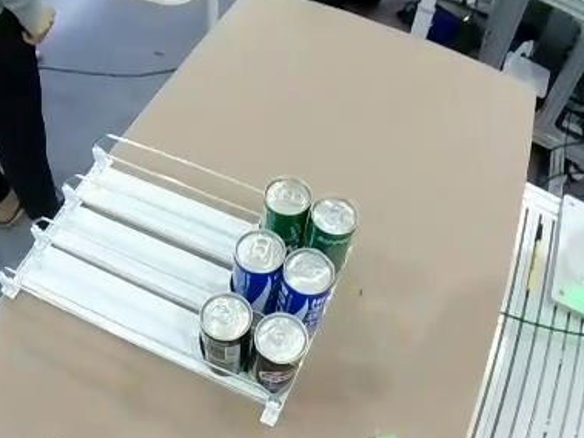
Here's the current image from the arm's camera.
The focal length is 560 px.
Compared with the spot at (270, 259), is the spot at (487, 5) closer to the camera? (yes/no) no
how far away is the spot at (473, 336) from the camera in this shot 0.68 m
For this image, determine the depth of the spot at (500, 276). 0.74 m
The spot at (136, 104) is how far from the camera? 2.08 m
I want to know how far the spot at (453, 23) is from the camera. 2.50 m
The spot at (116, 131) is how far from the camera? 1.98 m
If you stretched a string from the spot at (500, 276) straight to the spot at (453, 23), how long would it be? 2.09 m
